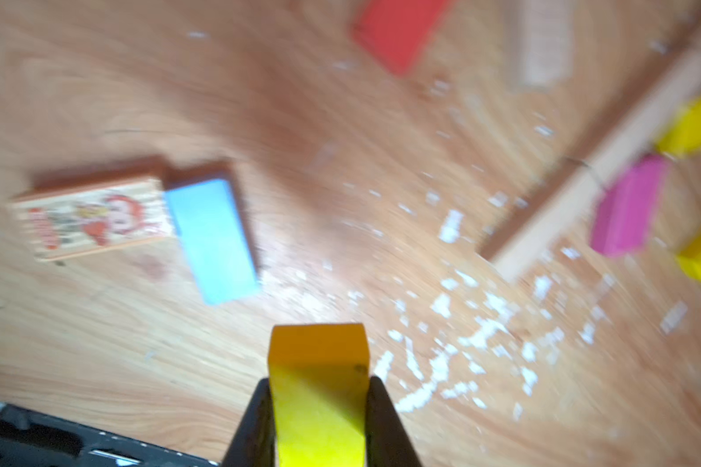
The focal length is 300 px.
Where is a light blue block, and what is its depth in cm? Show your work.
Location: (212, 238)
Endpoints: (194, 181), (231, 300)
Apparent span = sqrt((231 - 194)**2 + (300 - 181)**2) = 125 px
Actual span ~ 6.1 cm
Depth = focal length * actual span / apparent span = 300 * 6.1 / 125 = 14.6 cm
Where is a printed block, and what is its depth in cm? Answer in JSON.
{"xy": [94, 218], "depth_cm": 13.4}
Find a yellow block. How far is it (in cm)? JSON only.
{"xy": [319, 427], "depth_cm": 9.0}
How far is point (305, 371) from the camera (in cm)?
8.2
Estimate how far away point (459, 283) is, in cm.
20.7
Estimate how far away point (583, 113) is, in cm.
17.9
